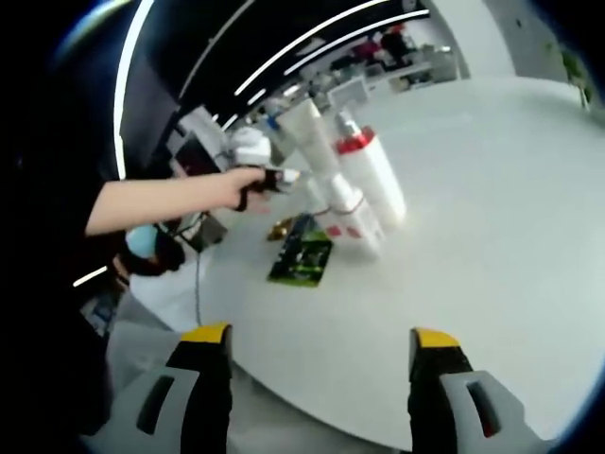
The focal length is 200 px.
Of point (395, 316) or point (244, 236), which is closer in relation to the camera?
point (395, 316)

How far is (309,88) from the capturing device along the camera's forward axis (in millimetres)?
3378

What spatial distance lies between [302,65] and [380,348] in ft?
15.297

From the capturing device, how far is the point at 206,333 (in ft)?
0.286

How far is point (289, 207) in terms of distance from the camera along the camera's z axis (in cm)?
47.2

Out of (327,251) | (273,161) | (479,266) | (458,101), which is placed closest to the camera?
(479,266)

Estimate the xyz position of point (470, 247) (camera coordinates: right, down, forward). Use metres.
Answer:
(0.162, 0.011, 0.163)

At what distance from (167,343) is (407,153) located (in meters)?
0.576

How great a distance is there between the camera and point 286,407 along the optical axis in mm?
158

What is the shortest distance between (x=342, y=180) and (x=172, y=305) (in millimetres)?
642

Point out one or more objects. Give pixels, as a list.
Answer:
- white bottles [364,188]

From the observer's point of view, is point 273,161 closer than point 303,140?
No

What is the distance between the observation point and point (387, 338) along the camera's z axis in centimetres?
16.0

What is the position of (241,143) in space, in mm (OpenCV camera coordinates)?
(-129, -165, 309)

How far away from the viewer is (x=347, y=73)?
9.663ft

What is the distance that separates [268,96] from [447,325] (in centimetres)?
484.5

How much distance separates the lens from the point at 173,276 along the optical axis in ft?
1.653

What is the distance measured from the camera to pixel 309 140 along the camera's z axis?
21.0 centimetres
